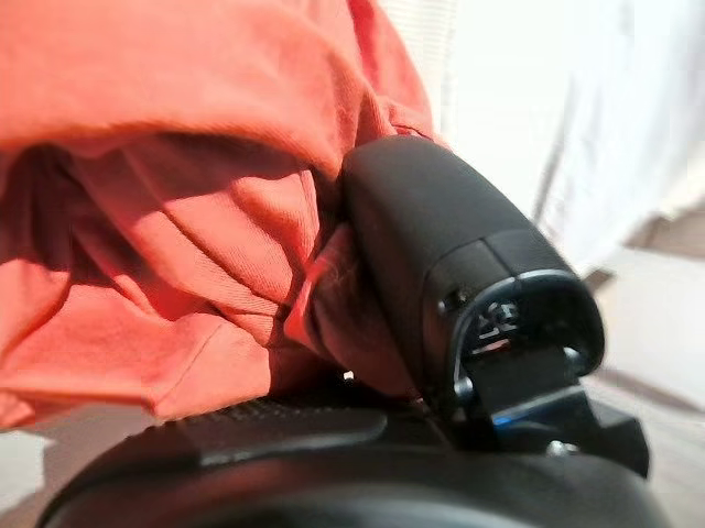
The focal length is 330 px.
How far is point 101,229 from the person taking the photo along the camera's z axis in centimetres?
9.5

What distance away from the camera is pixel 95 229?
0.312ft

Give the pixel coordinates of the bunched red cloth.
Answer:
[164, 164]
